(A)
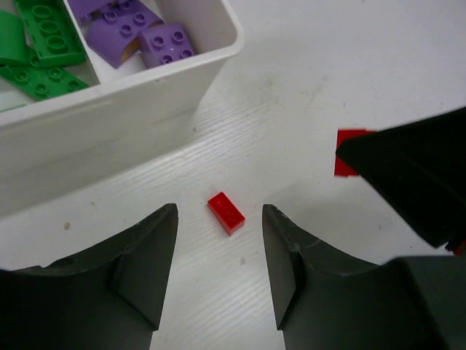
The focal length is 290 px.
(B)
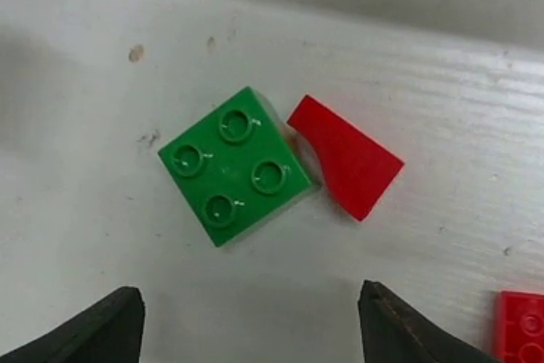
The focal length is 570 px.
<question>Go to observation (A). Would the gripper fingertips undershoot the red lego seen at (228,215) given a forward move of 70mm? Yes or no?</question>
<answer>No</answer>
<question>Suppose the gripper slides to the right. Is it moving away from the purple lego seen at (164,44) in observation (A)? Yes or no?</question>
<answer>Yes</answer>
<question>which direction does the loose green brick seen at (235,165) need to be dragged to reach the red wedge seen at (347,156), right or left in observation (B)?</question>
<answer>Right</answer>
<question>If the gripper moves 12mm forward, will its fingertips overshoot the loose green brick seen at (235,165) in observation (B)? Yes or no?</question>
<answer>No</answer>
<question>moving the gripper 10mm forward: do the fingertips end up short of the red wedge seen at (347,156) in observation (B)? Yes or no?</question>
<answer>Yes</answer>
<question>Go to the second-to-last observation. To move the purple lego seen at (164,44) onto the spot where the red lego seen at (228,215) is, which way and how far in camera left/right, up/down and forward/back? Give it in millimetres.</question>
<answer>48mm to the right, 132mm down and 24mm forward</answer>
